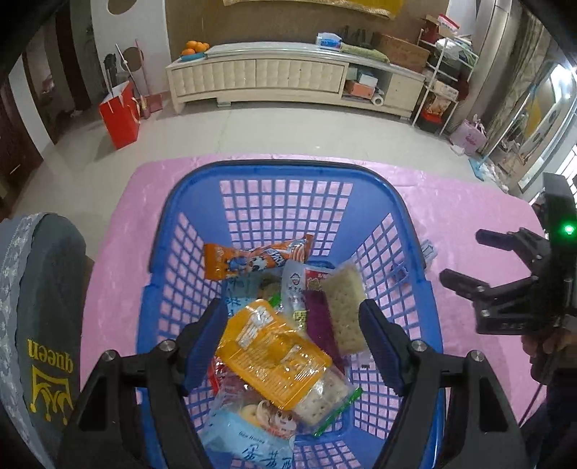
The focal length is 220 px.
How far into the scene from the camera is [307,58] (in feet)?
3.198

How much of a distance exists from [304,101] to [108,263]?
4.943ft

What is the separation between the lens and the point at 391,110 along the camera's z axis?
129.8 centimetres

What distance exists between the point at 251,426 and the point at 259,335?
7.9 centimetres

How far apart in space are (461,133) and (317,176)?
1.854 metres

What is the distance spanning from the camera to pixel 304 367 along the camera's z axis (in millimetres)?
162

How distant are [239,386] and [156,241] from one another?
0.441 feet

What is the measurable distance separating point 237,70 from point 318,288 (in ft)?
4.563

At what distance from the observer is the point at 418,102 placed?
1198 millimetres

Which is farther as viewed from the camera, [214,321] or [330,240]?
[330,240]

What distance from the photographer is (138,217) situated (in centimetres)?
28.1

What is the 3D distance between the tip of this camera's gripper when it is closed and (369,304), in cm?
4.7

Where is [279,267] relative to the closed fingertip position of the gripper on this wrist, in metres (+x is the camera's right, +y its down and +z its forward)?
(-0.012, -0.011, 0.077)

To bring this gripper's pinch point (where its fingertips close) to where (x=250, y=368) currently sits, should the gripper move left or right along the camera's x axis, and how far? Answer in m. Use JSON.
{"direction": "left", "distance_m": 0.034}

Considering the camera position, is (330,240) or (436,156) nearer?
(330,240)

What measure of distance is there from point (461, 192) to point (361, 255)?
0.362 m

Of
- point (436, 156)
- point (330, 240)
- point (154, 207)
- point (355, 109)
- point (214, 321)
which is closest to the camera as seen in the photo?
point (214, 321)

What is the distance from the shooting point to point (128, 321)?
20.8cm

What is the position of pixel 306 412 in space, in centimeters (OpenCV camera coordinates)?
(1.3, 15.1, 15.4)

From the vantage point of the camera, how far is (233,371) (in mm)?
154

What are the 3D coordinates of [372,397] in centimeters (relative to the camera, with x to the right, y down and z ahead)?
(7.6, 14.6, 16.1)

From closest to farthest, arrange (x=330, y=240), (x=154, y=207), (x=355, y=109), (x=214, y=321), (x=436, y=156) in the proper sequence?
(x=214, y=321), (x=330, y=240), (x=154, y=207), (x=436, y=156), (x=355, y=109)

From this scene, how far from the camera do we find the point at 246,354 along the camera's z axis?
15.7 cm

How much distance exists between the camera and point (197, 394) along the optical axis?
140 millimetres

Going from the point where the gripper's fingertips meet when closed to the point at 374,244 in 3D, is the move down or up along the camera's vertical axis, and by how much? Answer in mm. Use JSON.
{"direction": "up", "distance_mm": 34}

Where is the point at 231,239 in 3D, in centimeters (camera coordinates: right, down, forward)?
(-6.4, -0.3, 22.8)
